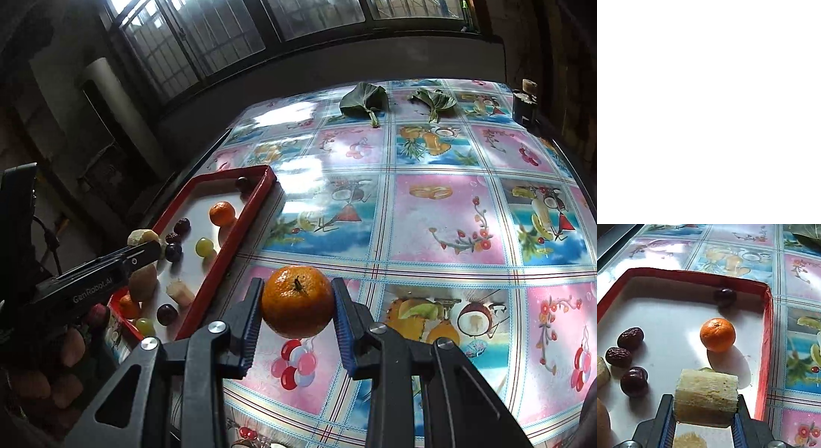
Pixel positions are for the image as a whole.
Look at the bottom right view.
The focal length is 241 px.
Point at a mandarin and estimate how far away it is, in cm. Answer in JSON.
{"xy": [718, 334], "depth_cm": 23.7}
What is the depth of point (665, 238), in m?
0.447
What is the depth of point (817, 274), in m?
0.361
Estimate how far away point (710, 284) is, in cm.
31.3
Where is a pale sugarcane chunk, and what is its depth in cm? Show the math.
Position in the image: (706, 395)
Opposite edges: (675, 393), (737, 401)
Apparent size = √((737 - 675)² + (401 - 393)²) = 63 px
Real size ≈ 2.8 cm
Distance = focal length × real size / apparent size = 241 × 2.8 / 63 = 10.7 cm
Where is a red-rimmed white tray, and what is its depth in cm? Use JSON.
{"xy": [764, 348], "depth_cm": 23.8}
